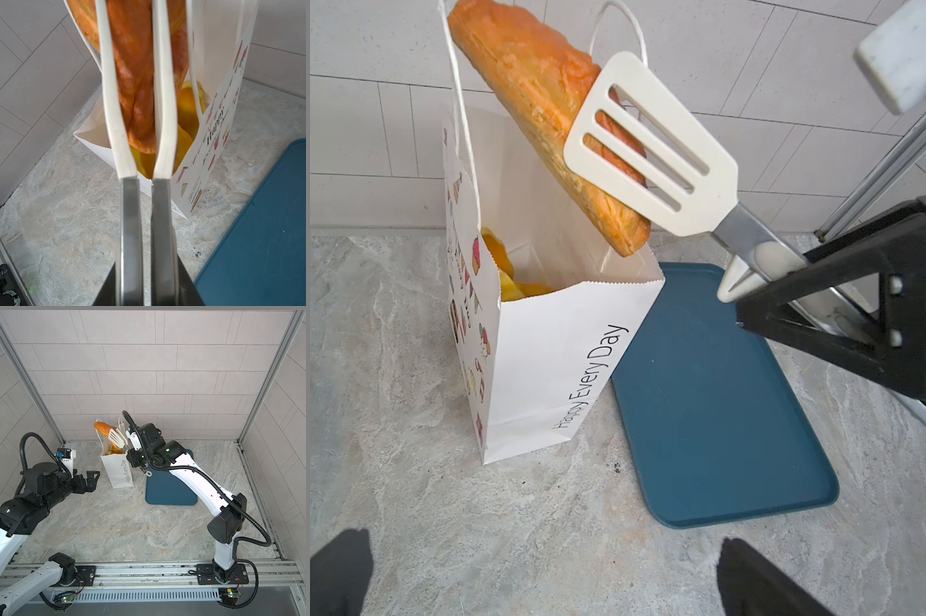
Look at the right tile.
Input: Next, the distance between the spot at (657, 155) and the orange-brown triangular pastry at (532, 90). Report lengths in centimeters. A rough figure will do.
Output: About 7cm.
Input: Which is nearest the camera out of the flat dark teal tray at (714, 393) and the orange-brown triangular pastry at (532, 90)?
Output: The nearer one is the orange-brown triangular pastry.
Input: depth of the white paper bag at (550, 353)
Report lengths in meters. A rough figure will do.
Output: Estimated at 0.27m.
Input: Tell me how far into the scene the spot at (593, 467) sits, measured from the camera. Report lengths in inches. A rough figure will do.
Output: Estimated at 17in.
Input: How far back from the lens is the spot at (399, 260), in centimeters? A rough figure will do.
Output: Depth: 52cm.
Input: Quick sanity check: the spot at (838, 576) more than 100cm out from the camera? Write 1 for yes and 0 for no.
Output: 0
